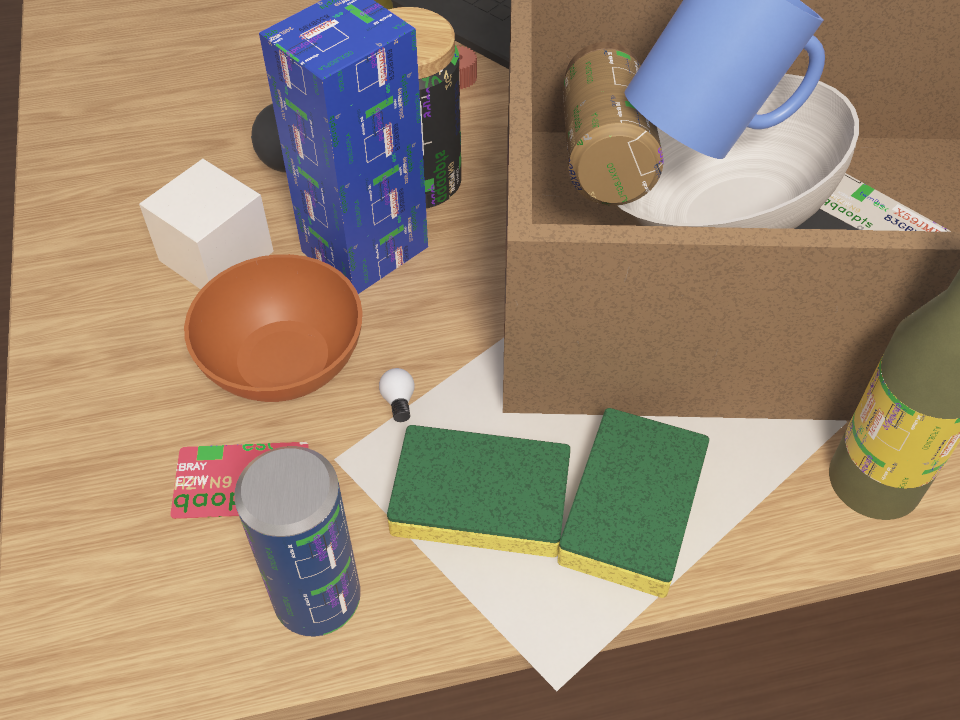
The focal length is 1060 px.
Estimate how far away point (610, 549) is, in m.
0.636
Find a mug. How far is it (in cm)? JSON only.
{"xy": [725, 69], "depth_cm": 64.6}
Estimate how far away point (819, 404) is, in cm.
71.2
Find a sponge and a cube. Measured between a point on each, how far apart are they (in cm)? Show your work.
Sponge: at (480, 490), depth ≈ 66.3 cm
Cube: at (206, 223), depth ≈ 75.4 cm
Gap across the image ≈ 26.4 cm
Depth gap = 75.4 - 66.3 = 9.1 cm
Straight-line distance = sqrt(gap across the image^2 + depth gap^2) = sqrt(26.4^2 + 9.1^2) = 27.9 cm
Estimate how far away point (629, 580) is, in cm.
64.2
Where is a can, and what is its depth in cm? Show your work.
Location: (300, 538)
Edge pixels: (254, 554), (347, 528)
Size in the image = sqrt((347 - 254)^2 + (554 - 528)^2) = 97 px
True size ≈ 4.9 cm
Depth = focal length * true size / size in the image = 1060 * 4.9 / 97 = 53.5 cm
